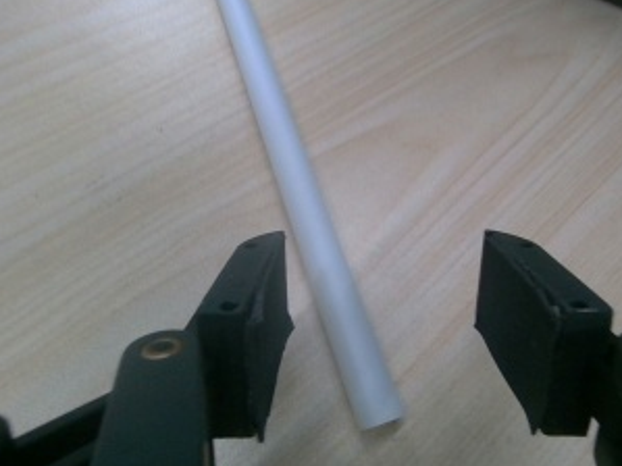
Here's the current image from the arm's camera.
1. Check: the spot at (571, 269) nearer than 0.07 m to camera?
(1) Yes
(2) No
(2) No
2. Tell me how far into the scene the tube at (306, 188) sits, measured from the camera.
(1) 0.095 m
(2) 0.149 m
(2) 0.149 m
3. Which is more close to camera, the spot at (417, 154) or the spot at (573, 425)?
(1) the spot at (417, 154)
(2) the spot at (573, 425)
(2) the spot at (573, 425)
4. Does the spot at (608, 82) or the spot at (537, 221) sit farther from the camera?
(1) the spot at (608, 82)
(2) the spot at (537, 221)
(1) the spot at (608, 82)
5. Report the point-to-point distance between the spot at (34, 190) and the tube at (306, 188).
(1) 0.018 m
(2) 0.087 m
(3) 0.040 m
(2) 0.087 m
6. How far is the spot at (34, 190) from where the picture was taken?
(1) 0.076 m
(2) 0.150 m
(2) 0.150 m
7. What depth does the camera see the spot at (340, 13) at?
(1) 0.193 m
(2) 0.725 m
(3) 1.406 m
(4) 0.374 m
(1) 0.193 m
